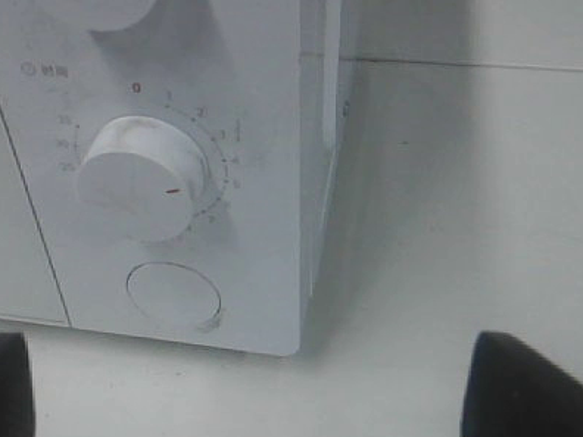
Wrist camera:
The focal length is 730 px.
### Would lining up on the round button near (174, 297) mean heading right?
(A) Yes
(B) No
B

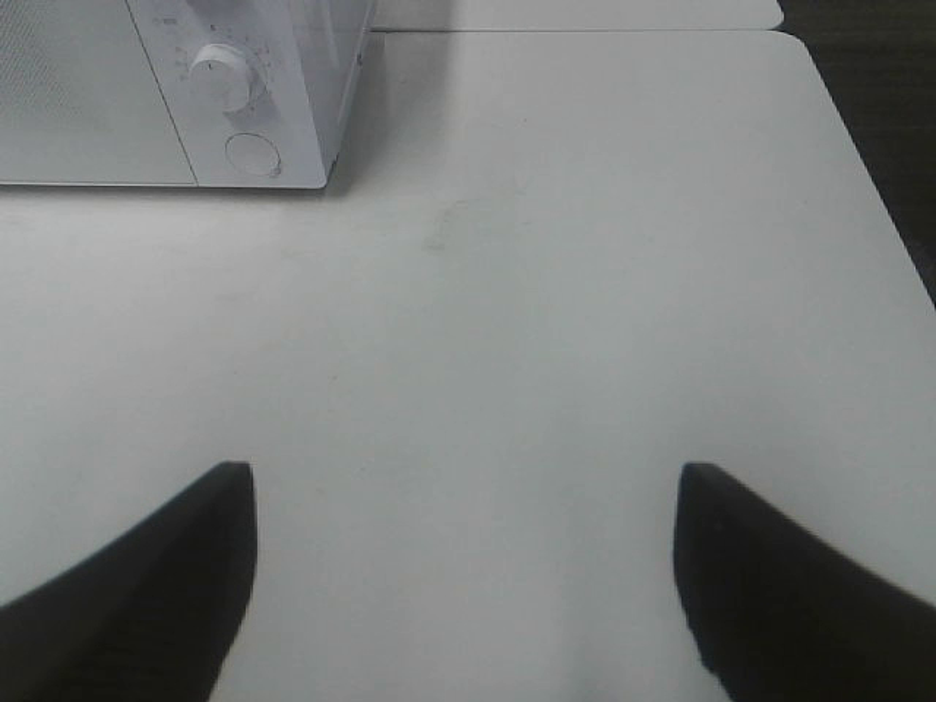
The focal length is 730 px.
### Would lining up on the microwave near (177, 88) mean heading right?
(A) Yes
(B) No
B

